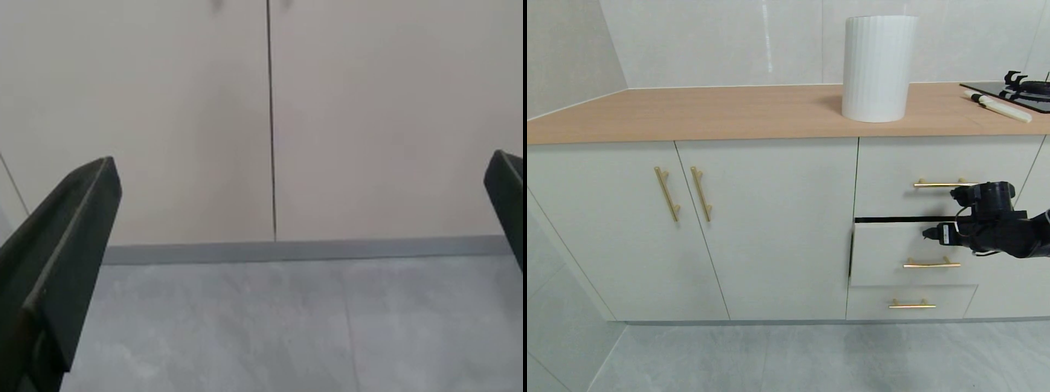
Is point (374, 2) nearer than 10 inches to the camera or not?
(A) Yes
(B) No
B
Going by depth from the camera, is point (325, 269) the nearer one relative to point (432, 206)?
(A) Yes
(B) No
B
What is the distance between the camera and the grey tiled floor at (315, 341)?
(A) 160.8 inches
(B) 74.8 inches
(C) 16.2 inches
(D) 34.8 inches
D
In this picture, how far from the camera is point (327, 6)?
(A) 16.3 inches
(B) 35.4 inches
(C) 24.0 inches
C
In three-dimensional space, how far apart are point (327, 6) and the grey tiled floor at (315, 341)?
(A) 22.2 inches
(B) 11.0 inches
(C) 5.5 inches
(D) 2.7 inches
A
